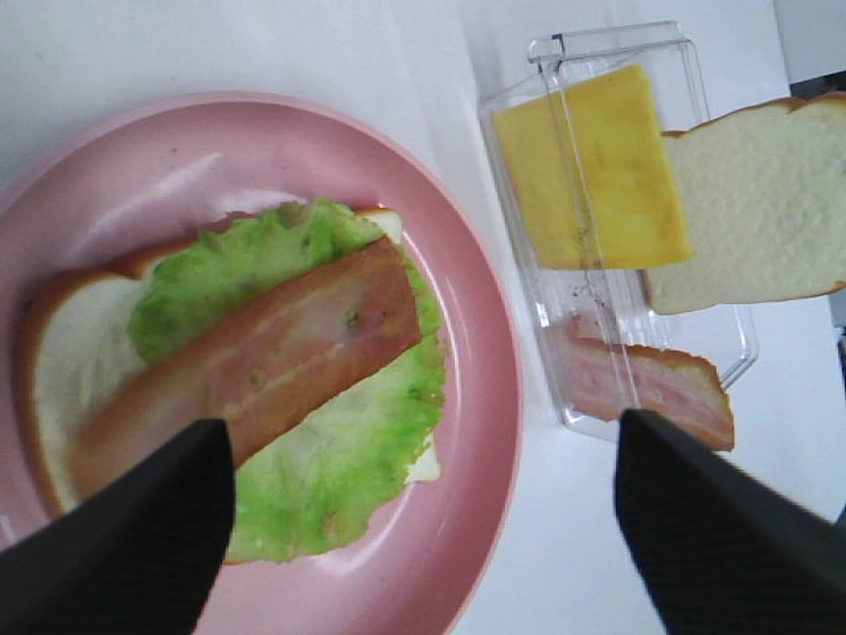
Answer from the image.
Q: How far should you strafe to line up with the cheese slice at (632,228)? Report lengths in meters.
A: Right 0.091 m
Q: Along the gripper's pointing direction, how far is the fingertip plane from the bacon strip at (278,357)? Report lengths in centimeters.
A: 7.9 cm
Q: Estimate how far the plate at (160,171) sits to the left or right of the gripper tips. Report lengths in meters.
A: Left 0.079 m
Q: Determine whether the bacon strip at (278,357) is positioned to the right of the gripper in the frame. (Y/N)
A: N
